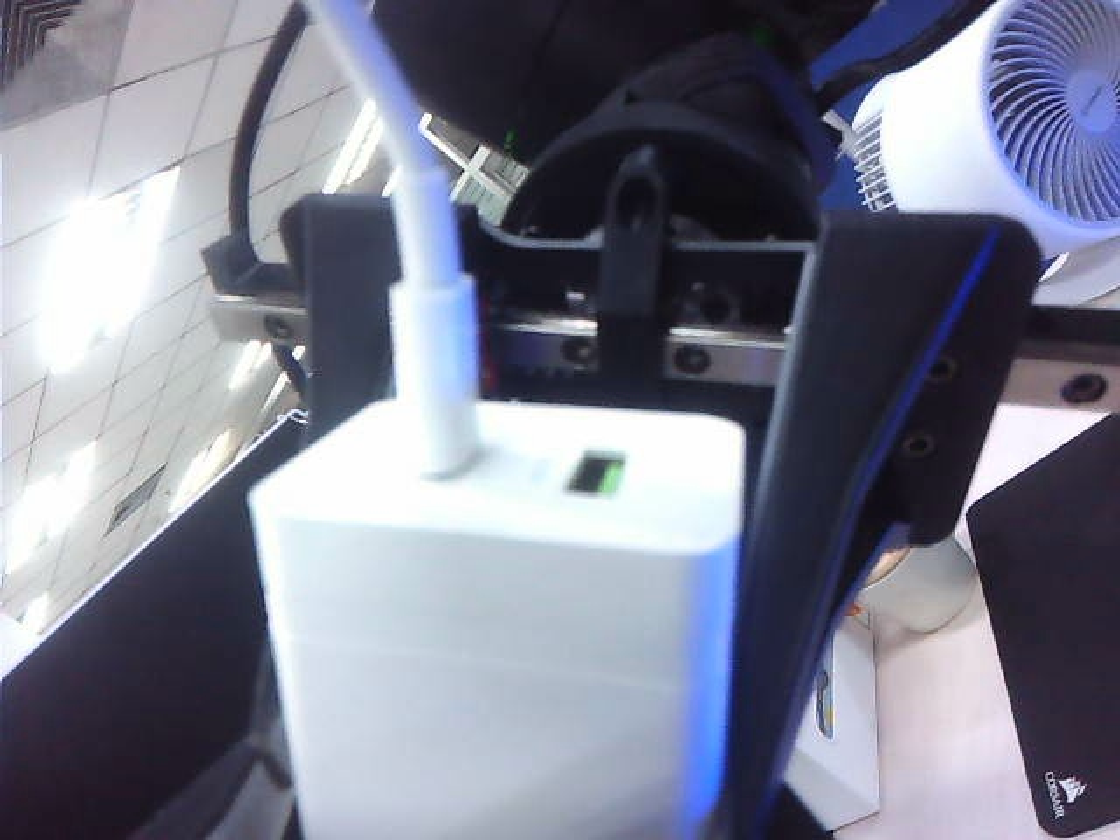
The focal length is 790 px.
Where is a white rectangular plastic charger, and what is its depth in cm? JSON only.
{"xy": [503, 634], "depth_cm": 6.8}
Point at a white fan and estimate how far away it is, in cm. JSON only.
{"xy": [1001, 126], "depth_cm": 55.1}
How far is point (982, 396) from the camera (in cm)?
11.9
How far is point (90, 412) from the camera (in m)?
3.63
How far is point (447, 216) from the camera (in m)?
0.07
